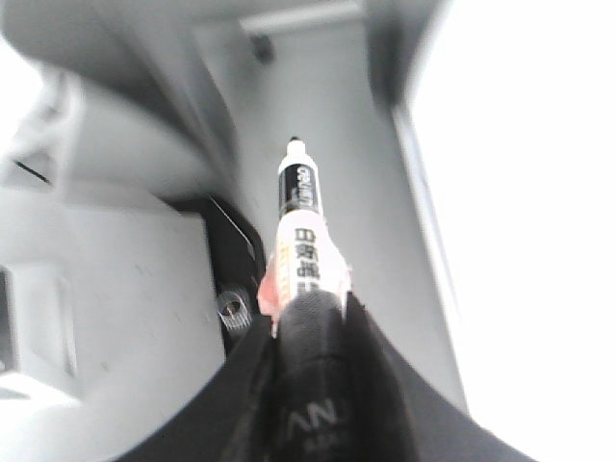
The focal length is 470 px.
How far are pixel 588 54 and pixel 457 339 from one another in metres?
0.226

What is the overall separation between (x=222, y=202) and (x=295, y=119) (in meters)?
0.288

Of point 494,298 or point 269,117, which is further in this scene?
point 269,117

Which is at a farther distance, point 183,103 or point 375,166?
point 375,166

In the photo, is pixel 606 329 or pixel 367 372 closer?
pixel 367 372

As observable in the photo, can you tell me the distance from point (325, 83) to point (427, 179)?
872mm

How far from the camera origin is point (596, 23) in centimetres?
28.8

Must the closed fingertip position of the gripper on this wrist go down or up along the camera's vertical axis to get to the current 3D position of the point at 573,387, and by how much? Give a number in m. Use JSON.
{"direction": "down", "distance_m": 0.078}

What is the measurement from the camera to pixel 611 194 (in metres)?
0.287

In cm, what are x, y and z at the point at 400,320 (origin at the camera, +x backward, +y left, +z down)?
(-108.1, -21.8, 22.7)

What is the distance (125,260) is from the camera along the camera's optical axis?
643 mm

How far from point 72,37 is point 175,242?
2.240 ft

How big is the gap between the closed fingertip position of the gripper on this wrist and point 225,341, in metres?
0.833

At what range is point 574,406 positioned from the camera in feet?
1.032

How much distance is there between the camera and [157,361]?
658mm

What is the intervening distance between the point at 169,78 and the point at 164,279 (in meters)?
0.633

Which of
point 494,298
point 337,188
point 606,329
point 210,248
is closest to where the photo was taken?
point 606,329

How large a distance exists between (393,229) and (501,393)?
0.776 metres

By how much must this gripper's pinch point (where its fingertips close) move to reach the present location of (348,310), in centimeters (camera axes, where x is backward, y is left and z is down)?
(0.5, -0.7, -1.1)

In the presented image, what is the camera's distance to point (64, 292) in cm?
51.5

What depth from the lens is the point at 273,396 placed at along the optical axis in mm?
82

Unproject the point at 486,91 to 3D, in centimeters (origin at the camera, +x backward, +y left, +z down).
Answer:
(-35.8, -13.6, -9.6)

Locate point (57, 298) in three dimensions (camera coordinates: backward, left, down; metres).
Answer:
(-0.502, 0.260, 0.083)

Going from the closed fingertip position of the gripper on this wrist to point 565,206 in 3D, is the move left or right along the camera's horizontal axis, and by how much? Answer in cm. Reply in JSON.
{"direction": "right", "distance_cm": 16.7}

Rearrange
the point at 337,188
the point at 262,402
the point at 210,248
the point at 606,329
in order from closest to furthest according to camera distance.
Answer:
the point at 262,402
the point at 606,329
the point at 210,248
the point at 337,188

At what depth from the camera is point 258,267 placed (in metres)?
1.042

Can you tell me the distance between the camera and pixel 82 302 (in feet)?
1.785
